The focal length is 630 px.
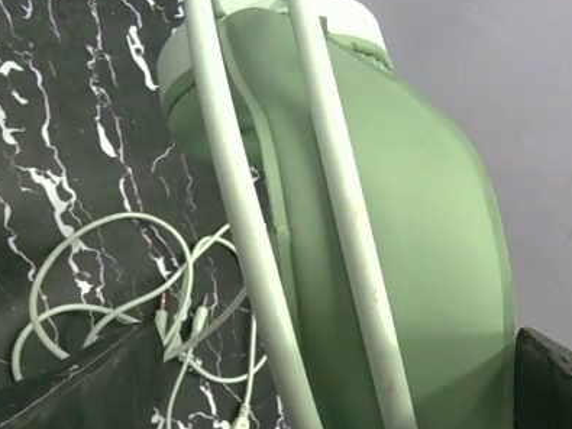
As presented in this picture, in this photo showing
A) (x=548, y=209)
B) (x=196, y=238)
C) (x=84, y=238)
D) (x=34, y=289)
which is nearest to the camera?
(x=34, y=289)

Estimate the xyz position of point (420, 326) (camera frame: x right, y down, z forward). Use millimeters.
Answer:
(28, 24, 128)

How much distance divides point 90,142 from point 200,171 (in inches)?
3.82

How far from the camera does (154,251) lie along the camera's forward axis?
1.587ft

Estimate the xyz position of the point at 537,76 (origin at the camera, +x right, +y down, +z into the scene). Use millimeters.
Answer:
(257, -141, 629)

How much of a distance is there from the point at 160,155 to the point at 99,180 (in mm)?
59

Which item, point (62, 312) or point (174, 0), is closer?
point (62, 312)

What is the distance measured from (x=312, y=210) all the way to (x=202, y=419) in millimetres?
387

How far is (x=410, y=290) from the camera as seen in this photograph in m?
0.128

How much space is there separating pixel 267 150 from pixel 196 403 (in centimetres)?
37.9

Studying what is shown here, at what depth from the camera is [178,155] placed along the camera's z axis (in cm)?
52.3

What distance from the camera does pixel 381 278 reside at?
0.126 m

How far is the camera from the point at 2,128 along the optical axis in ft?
1.394

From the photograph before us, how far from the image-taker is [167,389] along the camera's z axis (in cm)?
46.2

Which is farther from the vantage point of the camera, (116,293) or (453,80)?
(453,80)

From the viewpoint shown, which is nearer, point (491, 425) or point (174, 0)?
point (491, 425)

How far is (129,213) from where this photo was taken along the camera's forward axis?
47.5cm

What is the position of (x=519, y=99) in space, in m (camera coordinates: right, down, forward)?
(0.244, -0.120, 0.646)

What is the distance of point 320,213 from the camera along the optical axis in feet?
0.429

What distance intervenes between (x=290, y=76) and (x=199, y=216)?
0.388 m

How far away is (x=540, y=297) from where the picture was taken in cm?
67.3

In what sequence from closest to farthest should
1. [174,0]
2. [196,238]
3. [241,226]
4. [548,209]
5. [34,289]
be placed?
[241,226], [34,289], [196,238], [174,0], [548,209]

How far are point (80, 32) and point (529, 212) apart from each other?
46.9 centimetres
